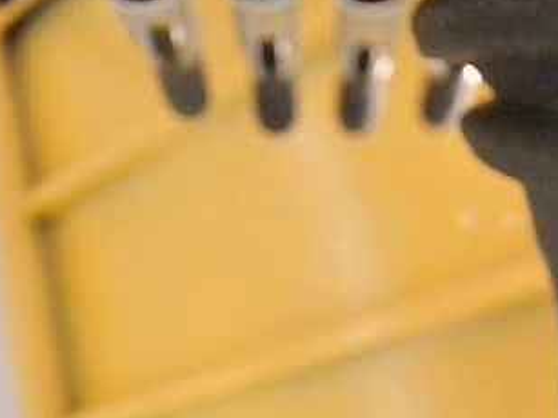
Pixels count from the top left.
**Question:** The point at (449, 57) closer than 20 centimetres to the lens?
**Answer:** yes

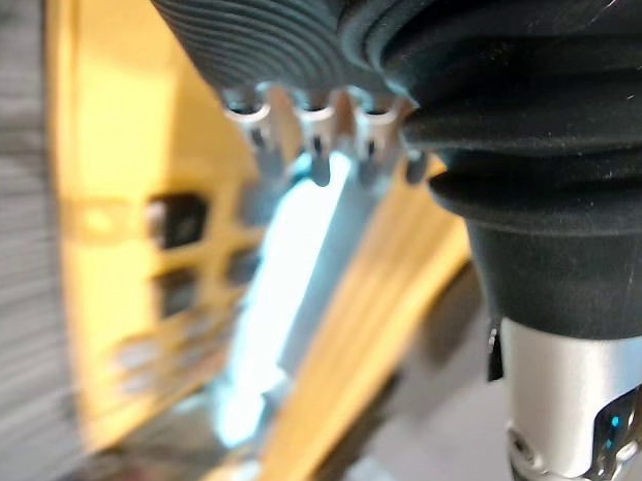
**Question:** The point at (287, 32) closer than 5 centimetres to the lens?
**Answer:** no

